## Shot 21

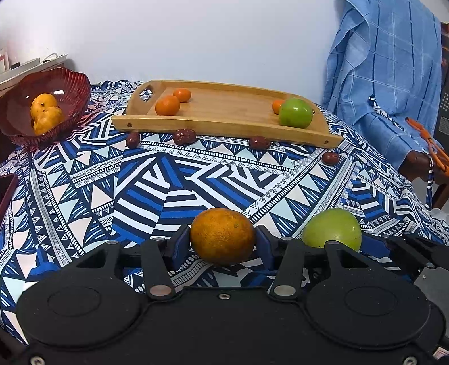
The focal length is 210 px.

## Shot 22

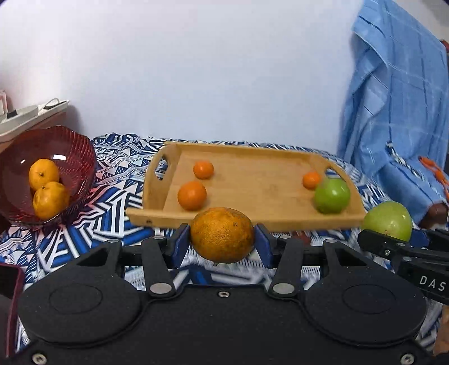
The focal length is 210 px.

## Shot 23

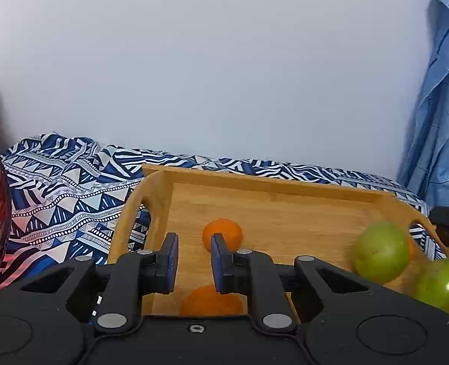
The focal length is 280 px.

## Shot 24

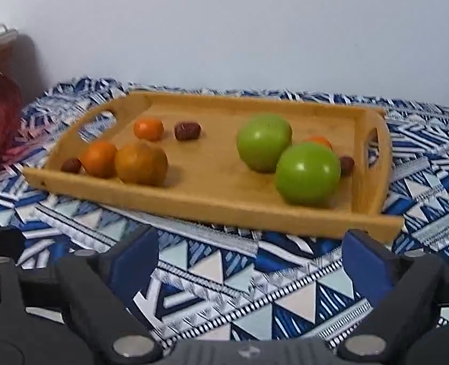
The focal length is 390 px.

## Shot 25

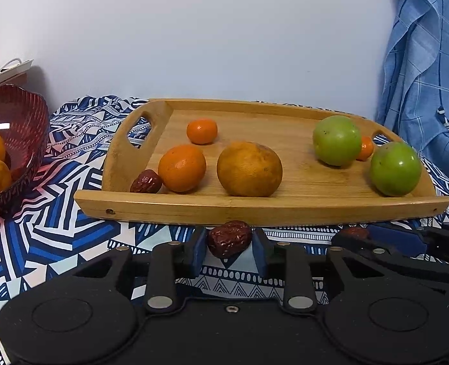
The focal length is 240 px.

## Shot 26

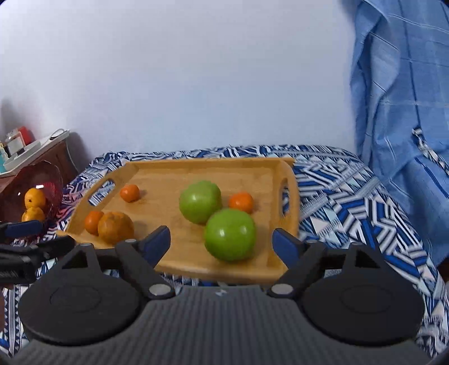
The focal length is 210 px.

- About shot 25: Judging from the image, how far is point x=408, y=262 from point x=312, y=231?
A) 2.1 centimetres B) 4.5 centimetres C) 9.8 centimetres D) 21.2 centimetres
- C
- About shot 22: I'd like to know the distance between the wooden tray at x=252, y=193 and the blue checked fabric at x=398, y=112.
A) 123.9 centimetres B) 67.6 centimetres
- B
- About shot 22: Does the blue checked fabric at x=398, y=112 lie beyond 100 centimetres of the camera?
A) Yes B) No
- B
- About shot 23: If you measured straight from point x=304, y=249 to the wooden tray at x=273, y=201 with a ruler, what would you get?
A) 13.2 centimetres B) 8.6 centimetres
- B
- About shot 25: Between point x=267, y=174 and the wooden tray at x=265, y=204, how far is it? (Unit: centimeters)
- 2.2 centimetres
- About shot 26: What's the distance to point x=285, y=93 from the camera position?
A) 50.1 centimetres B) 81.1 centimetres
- A
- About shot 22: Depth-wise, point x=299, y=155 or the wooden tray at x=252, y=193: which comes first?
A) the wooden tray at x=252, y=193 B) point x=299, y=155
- A
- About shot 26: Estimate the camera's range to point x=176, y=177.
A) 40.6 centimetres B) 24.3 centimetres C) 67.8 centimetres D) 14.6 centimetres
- A
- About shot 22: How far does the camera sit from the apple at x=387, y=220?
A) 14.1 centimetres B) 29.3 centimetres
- A
